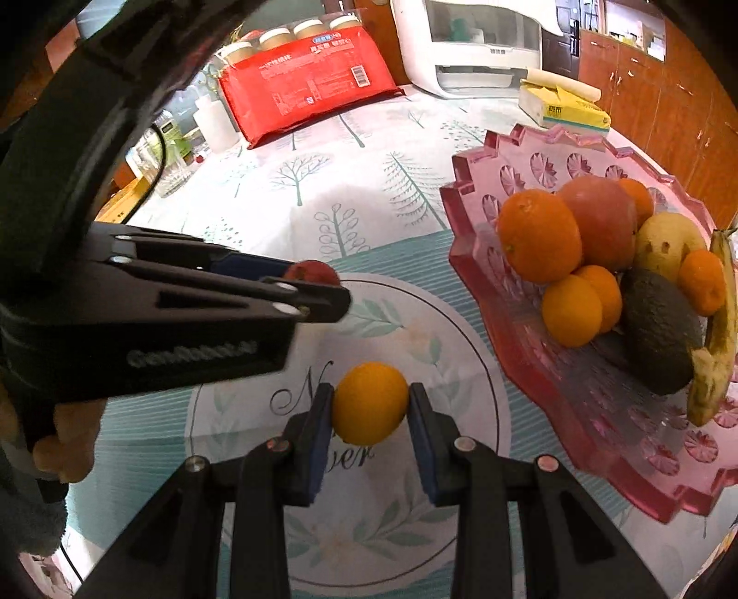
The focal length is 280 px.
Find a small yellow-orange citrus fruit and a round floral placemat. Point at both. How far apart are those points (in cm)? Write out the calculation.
Small yellow-orange citrus fruit: at (370, 403), depth ≈ 10.5 cm
Round floral placemat: at (466, 349), depth ≈ 15.5 cm
Gap in the image plane ≈ 5.7 cm
Depth gap = 15.5 - 10.5 = 5.0 cm
Straight-line distance = √(gap in the image plane² + depth gap²) = √(5.7² + 5.0²) = 7.6 cm
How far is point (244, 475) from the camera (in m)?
0.063
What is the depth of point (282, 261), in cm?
15.0
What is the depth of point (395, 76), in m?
0.439
